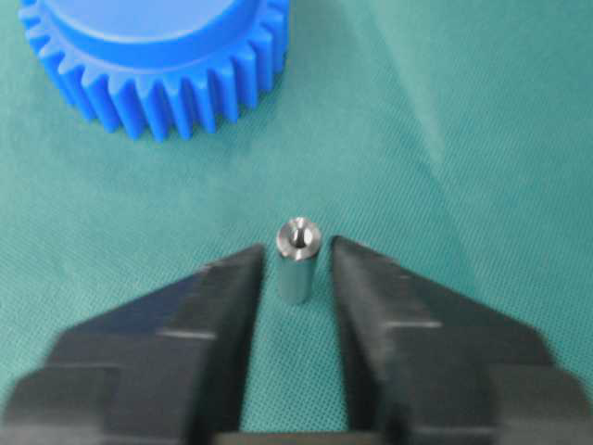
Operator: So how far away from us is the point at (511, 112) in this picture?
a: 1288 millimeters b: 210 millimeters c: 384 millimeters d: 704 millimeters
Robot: b
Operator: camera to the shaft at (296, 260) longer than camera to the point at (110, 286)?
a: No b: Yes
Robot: a
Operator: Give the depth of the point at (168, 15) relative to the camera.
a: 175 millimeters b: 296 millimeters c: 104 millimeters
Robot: a
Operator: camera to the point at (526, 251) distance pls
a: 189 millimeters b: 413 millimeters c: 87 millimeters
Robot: a
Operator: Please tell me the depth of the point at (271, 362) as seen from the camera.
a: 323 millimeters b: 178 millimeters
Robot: b
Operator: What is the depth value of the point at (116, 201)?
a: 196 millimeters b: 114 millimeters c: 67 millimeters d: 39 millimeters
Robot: a
